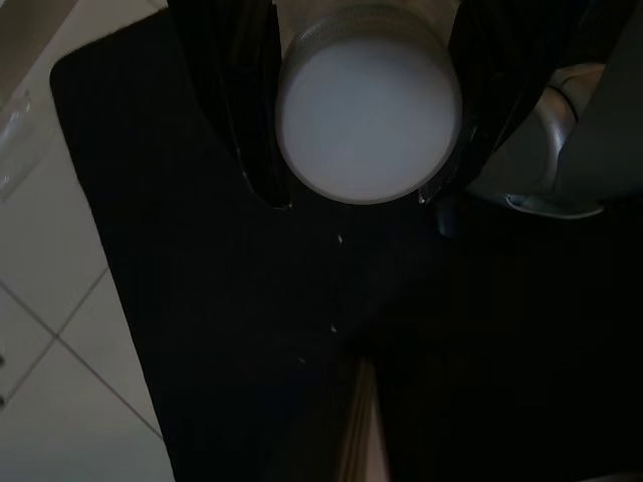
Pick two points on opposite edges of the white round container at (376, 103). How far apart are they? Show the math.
Real size ≈ 3.5 cm
Edge pixels: (276, 103), (461, 103)
Apparent size = 461 − 276 = 185 px
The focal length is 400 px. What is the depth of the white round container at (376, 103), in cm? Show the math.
Depth = focal length × real size ÷ apparent size = 400 × 3.5 ÷ 185 = 7.6 cm
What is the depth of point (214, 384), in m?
0.61
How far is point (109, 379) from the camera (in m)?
0.66
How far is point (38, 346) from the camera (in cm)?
68.7
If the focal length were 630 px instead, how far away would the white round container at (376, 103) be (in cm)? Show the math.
Depth = focal length × real size ÷ apparent size = 630 × 3.5 ÷ 185 = 11.9 cm
